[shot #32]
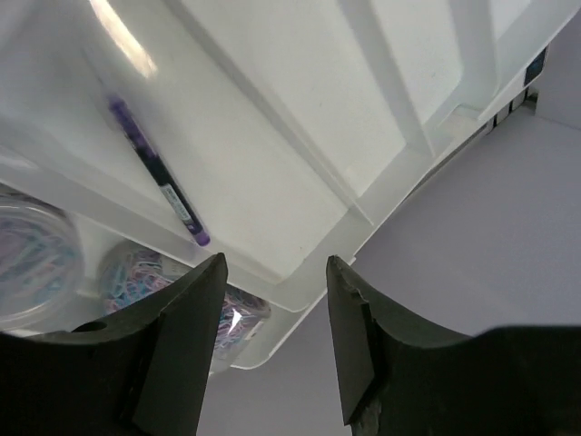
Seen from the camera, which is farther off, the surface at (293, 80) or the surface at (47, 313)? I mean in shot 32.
surface at (293, 80)
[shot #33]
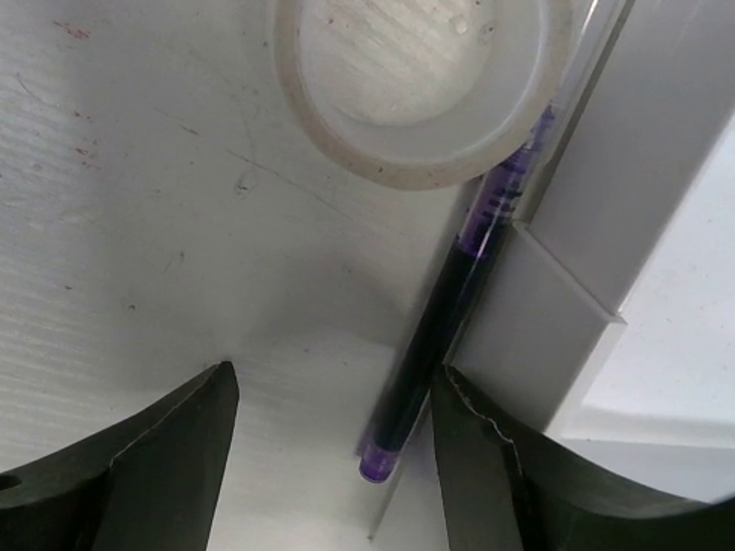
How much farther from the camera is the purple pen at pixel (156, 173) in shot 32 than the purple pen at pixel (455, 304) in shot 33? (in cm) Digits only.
6.1
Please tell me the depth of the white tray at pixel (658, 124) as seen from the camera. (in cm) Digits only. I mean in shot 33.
10.5
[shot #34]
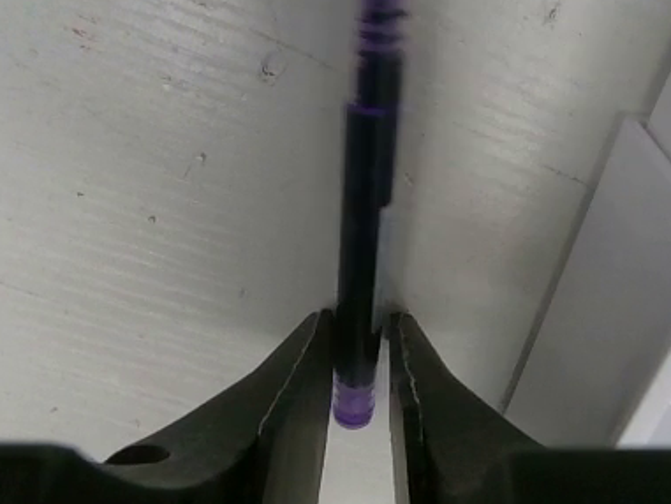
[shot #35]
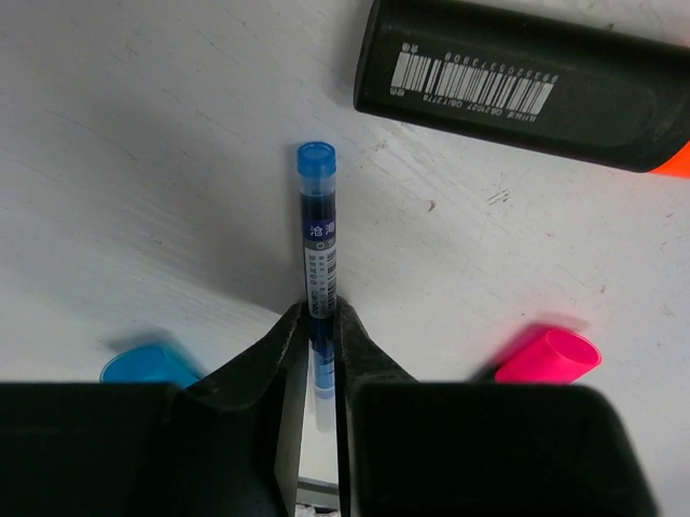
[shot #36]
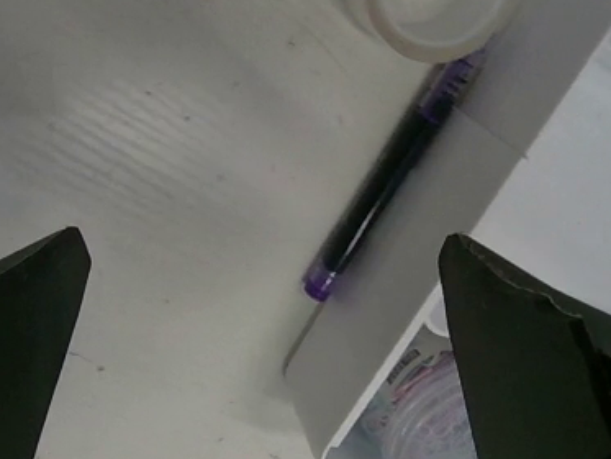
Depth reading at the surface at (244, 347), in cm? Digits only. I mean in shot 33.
14.3
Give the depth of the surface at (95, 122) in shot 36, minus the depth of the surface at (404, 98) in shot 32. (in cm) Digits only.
-9.7
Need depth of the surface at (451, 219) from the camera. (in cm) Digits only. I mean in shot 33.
13.7
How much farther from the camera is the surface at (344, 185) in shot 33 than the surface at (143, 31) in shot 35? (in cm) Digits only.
4.3
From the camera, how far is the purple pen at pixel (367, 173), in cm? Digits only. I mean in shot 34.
12.2
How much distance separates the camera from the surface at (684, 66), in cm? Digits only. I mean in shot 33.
10.2
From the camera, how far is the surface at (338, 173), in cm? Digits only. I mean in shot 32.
29.8
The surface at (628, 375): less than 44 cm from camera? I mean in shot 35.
Yes.
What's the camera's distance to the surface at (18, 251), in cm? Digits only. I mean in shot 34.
14.1
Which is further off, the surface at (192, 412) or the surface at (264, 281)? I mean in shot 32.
surface at (264, 281)
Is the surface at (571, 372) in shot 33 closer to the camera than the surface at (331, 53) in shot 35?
No.
